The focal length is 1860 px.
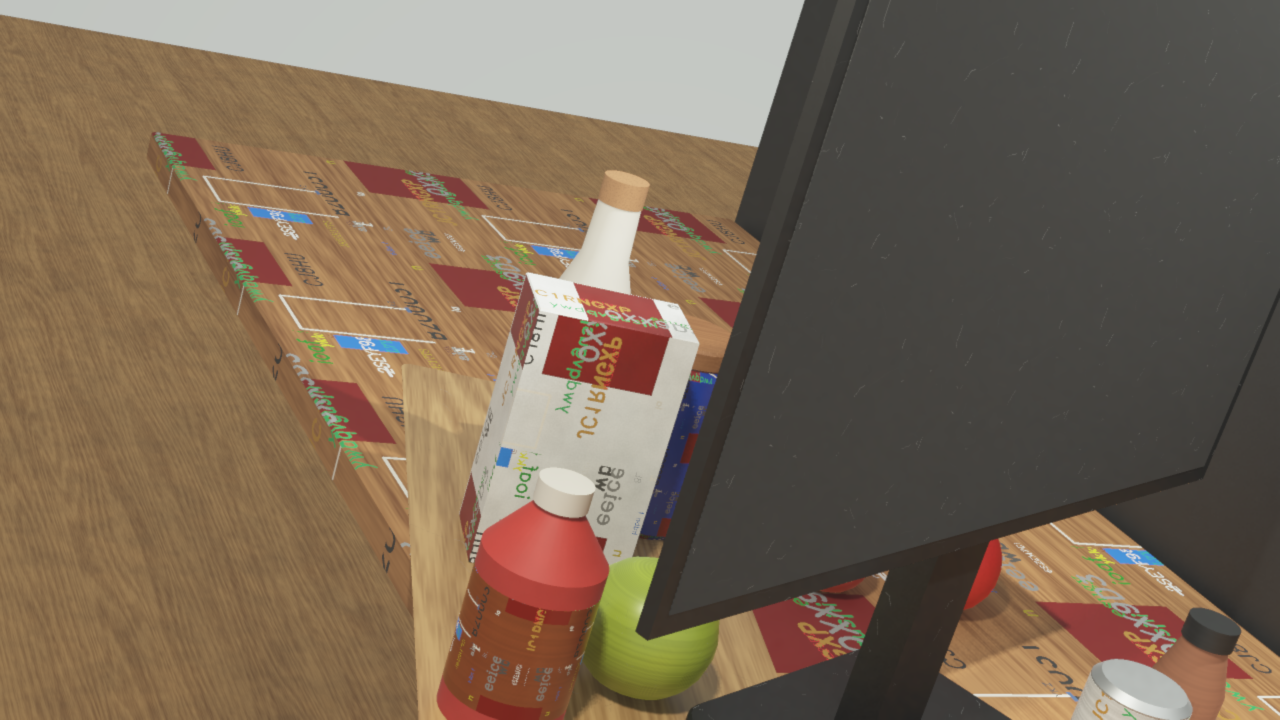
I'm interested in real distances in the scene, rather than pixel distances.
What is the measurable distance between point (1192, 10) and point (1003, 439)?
0.238 m

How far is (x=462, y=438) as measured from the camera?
4.361 ft

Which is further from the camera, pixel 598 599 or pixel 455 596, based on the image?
pixel 455 596

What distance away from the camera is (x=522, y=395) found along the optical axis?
1117 millimetres

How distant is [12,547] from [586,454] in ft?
5.478

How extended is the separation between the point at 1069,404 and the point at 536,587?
12.36 inches

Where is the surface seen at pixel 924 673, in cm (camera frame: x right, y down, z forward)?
(16.3, 17.9, 106.5)

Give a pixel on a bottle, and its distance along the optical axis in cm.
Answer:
[527,608], 94.5 cm

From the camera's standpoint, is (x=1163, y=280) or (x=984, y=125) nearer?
(x=984, y=125)

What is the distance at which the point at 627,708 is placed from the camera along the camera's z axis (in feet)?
3.426

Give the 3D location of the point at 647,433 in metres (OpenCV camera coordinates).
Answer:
(0.005, 0.045, 1.141)

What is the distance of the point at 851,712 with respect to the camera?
1055mm

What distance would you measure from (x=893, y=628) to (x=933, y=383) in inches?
7.64

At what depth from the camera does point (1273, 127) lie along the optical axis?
1.065 metres

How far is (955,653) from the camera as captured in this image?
1.231m

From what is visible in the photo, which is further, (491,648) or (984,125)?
(491,648)

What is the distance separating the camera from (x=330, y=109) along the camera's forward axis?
523.7cm

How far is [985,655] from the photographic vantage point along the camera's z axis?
1.242m
